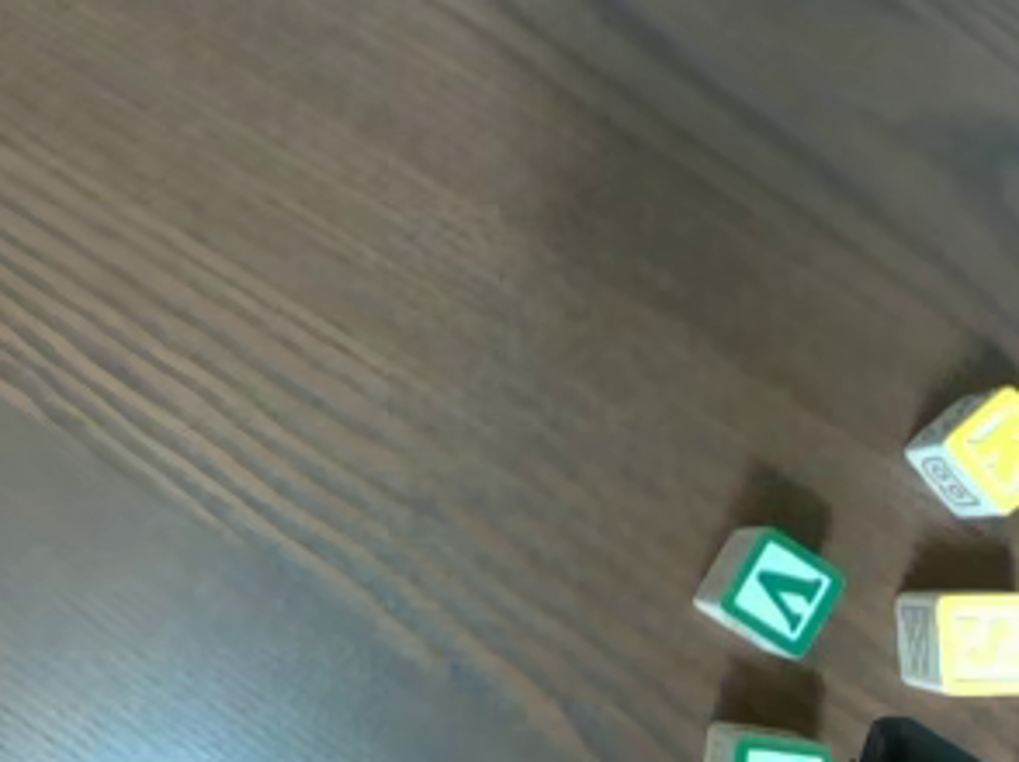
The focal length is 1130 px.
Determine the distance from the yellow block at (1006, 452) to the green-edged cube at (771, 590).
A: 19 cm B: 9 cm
B
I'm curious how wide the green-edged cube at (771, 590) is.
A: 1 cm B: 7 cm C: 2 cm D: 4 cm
D
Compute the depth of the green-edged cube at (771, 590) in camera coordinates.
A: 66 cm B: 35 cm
B
